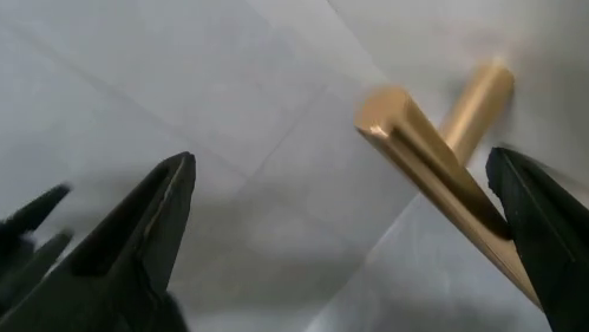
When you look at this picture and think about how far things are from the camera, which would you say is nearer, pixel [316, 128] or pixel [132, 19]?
Pixel [132, 19].
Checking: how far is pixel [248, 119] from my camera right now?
Around 576 mm.
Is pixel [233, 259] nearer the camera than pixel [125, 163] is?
No.
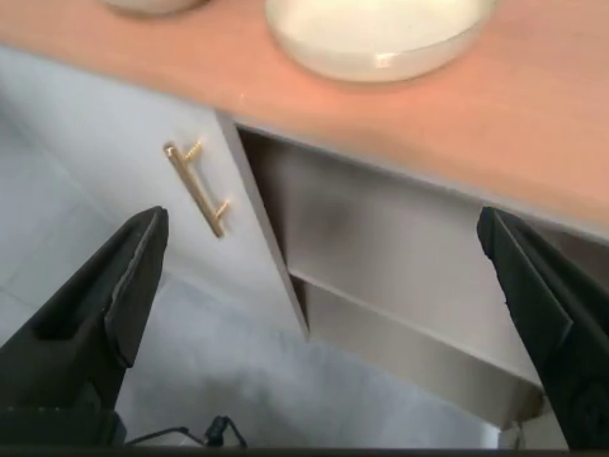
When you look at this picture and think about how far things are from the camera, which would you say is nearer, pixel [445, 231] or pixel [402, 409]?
Pixel [445, 231].
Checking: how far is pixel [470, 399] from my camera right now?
Around 704 mm.
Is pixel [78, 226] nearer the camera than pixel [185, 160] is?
No.
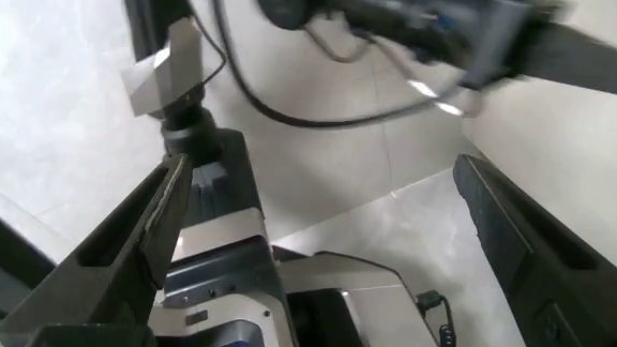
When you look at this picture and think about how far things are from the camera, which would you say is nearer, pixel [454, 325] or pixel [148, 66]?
Pixel [148, 66].
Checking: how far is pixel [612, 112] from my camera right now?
Around 469 mm.
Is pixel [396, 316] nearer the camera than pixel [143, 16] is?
No.
